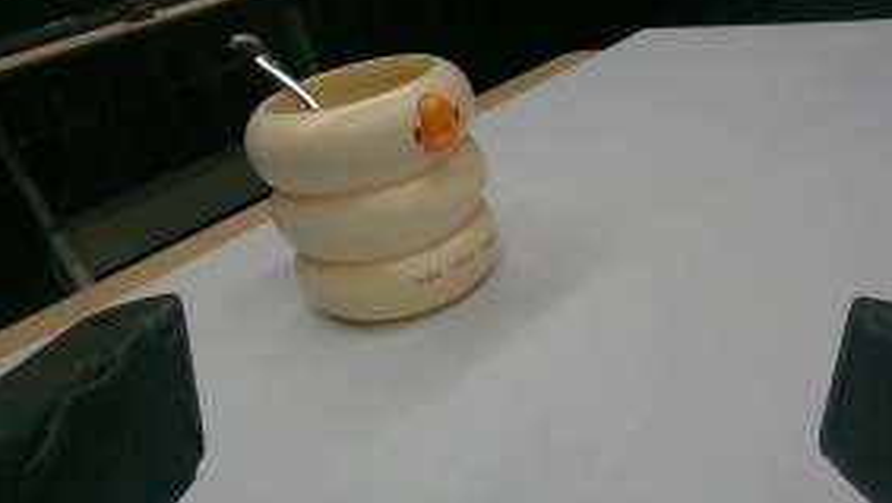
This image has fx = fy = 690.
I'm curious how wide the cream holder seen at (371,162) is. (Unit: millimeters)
Roughly 94 millimeters.
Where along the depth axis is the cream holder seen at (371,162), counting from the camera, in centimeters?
The depth is 27 centimeters.
